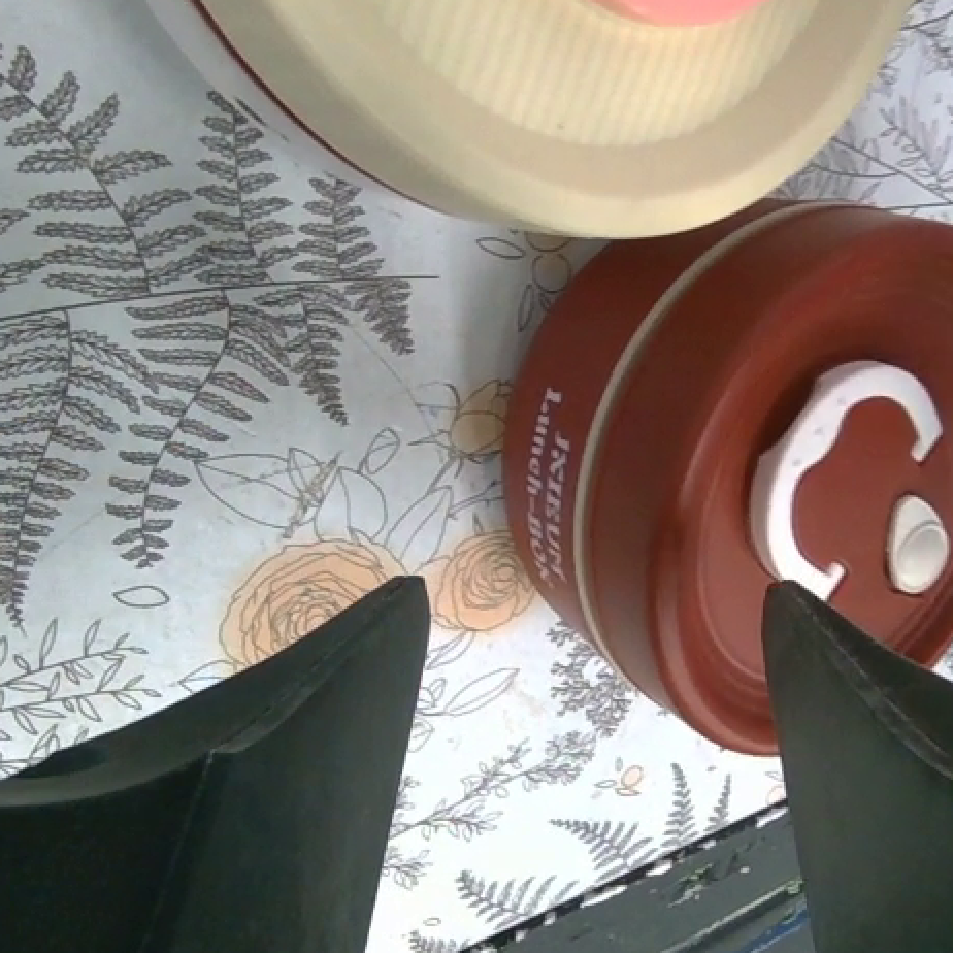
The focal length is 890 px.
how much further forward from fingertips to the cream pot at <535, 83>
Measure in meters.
Roughly 0.031 m.
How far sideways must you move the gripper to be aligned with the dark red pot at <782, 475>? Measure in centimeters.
3.3 cm right.
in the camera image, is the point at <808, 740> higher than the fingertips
No.
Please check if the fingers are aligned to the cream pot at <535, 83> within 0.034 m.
No.
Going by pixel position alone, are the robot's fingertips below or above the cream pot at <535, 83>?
Below.
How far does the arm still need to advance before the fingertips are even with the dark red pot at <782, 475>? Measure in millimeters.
Roughly 21 mm.
